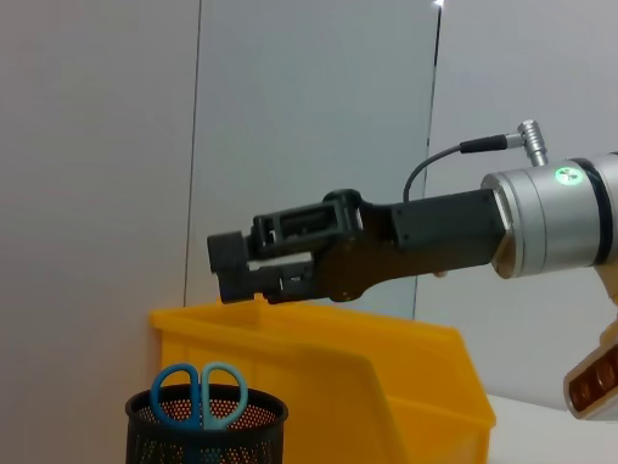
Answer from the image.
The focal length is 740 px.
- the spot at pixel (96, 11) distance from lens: 47.1 cm
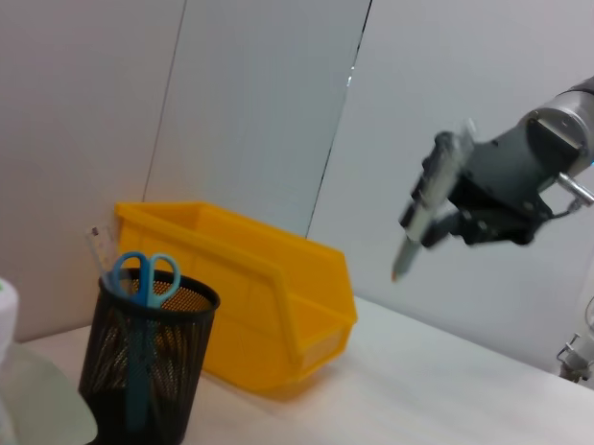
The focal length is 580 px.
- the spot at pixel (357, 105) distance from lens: 89.6 cm
